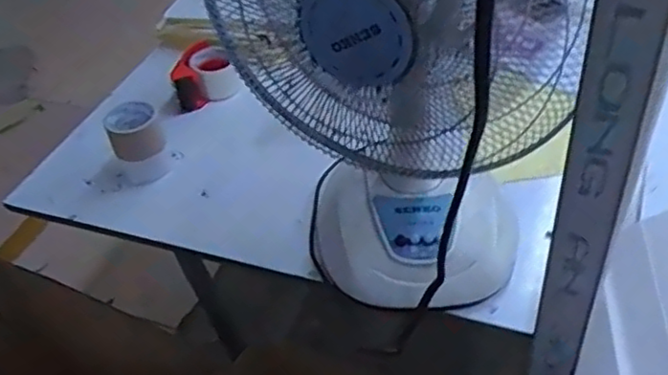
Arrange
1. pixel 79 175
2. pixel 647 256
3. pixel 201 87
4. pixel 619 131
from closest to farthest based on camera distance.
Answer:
1. pixel 619 131
2. pixel 647 256
3. pixel 79 175
4. pixel 201 87

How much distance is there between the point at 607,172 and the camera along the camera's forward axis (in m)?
0.32

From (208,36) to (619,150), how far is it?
3.253 feet

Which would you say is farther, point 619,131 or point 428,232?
point 428,232

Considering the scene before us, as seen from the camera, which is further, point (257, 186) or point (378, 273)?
point (257, 186)

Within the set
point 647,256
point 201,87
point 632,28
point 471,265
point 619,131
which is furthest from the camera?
point 201,87

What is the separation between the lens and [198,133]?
1113mm

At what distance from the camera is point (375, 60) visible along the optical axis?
2.028 feet

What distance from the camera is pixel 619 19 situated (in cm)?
26.9

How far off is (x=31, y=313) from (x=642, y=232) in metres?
1.05

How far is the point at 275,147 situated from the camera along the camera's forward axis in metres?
1.05

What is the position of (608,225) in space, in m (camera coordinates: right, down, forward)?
(0.143, 0.020, 0.342)

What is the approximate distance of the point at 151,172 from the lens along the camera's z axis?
106.0 centimetres

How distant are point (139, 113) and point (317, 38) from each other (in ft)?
1.51

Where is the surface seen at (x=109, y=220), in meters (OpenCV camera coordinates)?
(-0.348, 0.051, 1.020)

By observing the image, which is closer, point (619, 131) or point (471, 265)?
point (619, 131)

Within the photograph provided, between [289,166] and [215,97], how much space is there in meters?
0.21

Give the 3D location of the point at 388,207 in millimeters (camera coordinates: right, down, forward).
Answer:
(75, 27, 915)

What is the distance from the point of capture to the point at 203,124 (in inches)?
44.47

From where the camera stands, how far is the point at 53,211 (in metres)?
0.98

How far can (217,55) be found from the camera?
3.921 feet

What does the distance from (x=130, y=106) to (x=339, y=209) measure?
13.84 inches

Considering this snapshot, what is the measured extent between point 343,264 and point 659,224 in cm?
40.6
